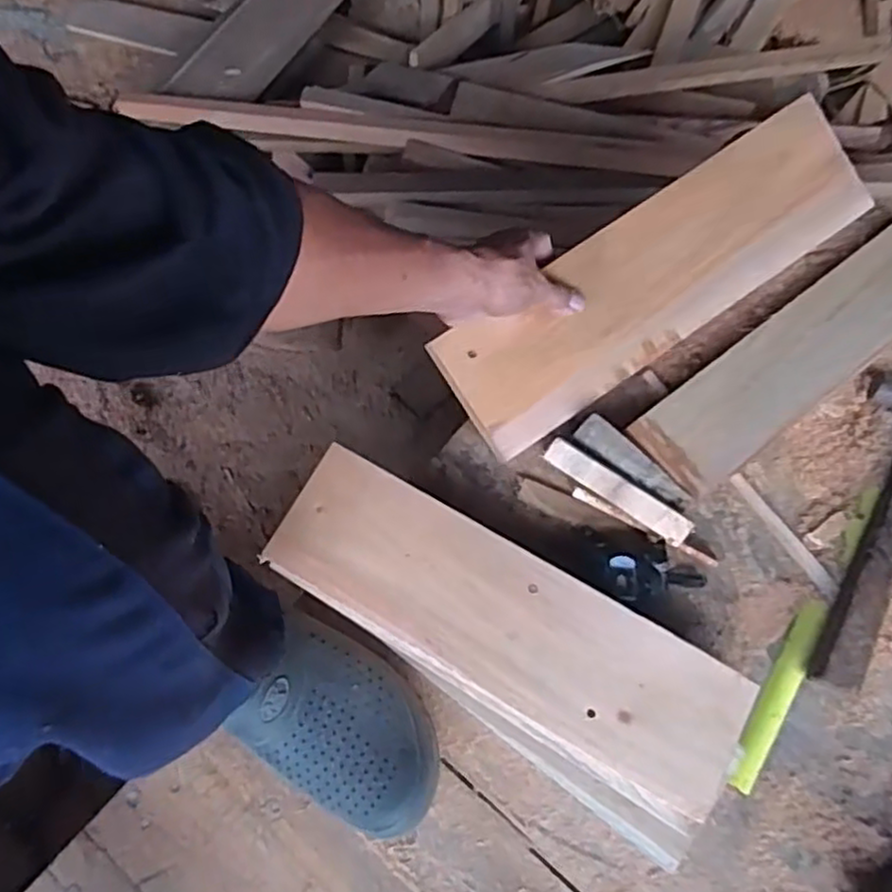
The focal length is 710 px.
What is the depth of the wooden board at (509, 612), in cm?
50.7
